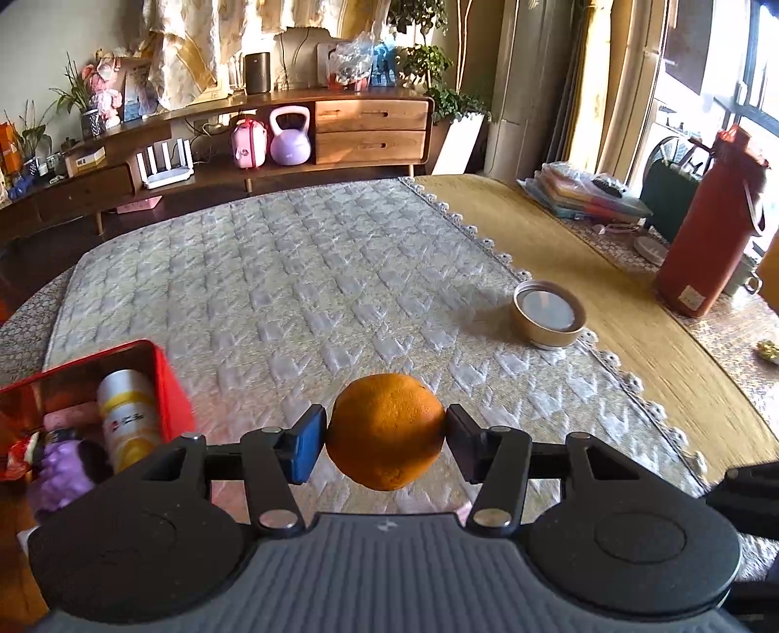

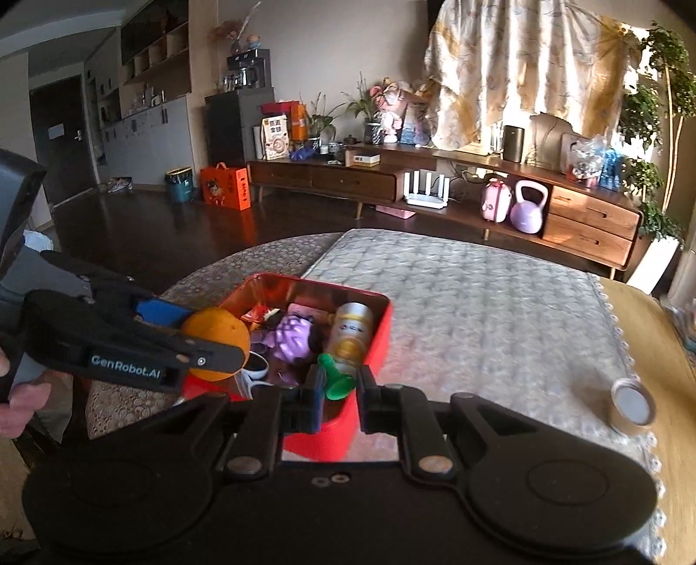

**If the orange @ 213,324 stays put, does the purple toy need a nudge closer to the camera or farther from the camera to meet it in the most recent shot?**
Closer

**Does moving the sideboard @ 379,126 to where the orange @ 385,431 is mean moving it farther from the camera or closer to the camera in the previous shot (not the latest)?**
Closer

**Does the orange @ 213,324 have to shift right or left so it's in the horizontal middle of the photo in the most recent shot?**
Right

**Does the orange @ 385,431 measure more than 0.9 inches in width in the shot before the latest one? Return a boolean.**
True

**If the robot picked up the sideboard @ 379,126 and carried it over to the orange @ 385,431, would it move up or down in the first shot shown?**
Down

